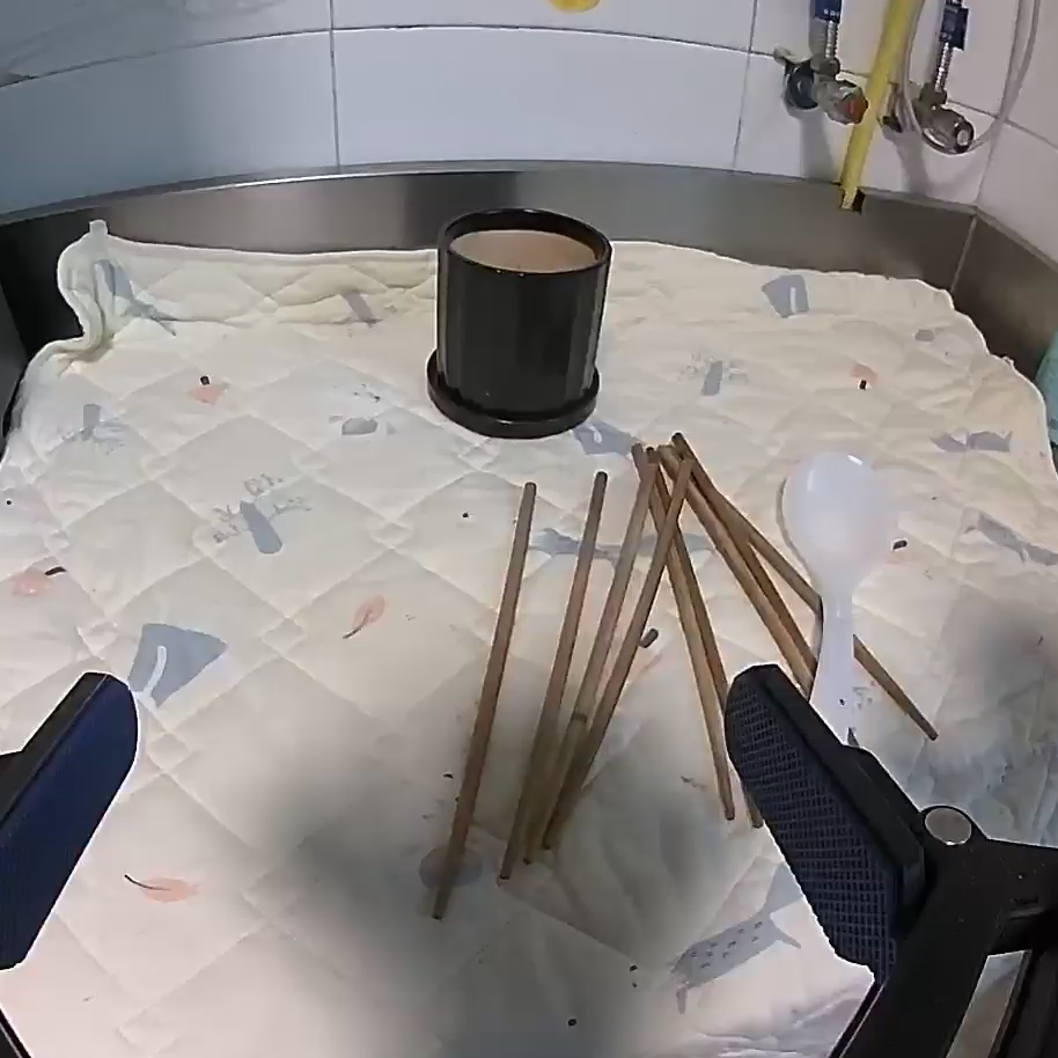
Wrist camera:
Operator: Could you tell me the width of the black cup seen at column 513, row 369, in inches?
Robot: ~3.8 inches.
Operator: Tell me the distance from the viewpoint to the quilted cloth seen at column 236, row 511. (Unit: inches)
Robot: ~15.2 inches.
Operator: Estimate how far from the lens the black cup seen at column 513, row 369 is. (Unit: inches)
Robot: ~16.1 inches.
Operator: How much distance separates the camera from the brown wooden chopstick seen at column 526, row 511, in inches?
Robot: ~15.2 inches.
